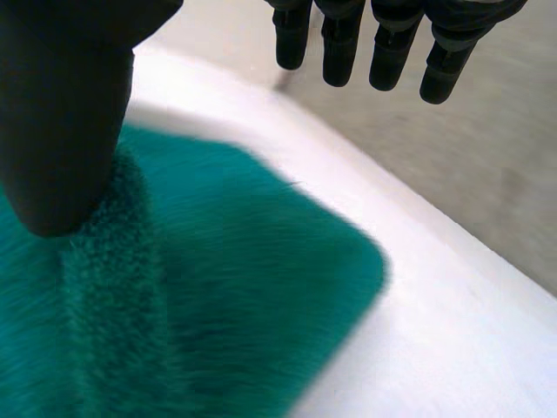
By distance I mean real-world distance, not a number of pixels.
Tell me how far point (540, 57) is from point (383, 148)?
286mm

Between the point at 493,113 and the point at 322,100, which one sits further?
the point at 322,100

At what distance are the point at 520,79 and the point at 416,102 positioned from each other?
170 millimetres

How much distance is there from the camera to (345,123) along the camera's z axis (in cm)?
78.3

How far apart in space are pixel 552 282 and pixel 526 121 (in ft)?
0.832

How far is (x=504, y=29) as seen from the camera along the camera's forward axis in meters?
0.562

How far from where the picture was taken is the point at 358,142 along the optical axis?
75.9 centimetres

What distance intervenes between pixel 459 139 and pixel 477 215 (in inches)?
5.44

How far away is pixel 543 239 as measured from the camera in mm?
525

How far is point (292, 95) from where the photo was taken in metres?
0.893

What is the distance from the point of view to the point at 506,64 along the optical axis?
56.1 cm

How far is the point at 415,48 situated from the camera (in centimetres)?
66.5

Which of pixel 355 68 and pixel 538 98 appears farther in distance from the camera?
pixel 355 68

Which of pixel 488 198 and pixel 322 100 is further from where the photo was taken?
pixel 322 100

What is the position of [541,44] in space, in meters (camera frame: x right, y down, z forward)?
(0.414, -0.251, 0.528)

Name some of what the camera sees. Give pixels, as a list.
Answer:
- towel [244,287]

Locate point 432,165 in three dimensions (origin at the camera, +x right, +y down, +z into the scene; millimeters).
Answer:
(297, -78, 645)

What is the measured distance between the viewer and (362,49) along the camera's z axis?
2.437 feet
